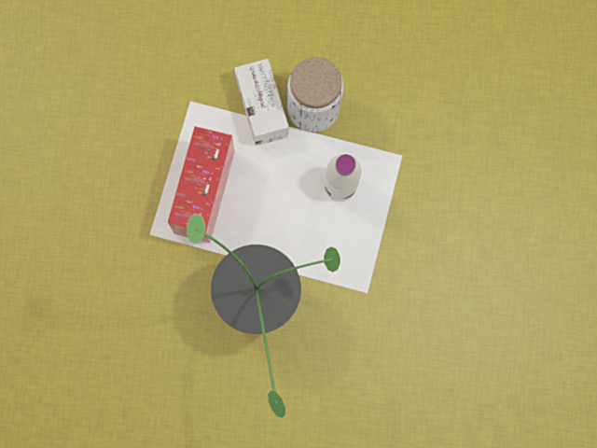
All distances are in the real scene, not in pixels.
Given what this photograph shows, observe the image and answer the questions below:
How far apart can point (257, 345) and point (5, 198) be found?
0.472m

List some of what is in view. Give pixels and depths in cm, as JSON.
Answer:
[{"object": "jar", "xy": [314, 94], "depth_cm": 141.1}, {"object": "box", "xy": [261, 102], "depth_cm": 148.0}, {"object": "bottle", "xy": [342, 177], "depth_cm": 140.0}]

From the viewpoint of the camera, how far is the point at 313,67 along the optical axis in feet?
4.658

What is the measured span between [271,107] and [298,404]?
1.519 feet

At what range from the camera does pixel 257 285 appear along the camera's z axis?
1.354 meters

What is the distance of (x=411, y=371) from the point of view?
145.0 cm

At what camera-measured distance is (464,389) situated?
4.744 ft

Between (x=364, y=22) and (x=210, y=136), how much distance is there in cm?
34.8

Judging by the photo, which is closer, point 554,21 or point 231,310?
point 231,310

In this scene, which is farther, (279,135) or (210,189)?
(279,135)

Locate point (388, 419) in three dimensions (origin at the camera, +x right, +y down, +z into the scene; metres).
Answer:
(0.137, 0.297, 1.434)

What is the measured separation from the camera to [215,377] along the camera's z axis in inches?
56.79

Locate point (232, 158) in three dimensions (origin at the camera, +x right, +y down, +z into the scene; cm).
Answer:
(-10.6, -10.6, 150.6)

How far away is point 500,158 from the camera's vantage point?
1.525 m

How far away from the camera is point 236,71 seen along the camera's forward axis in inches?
58.66

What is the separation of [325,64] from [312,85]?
0.038m

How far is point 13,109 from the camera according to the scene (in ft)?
5.010
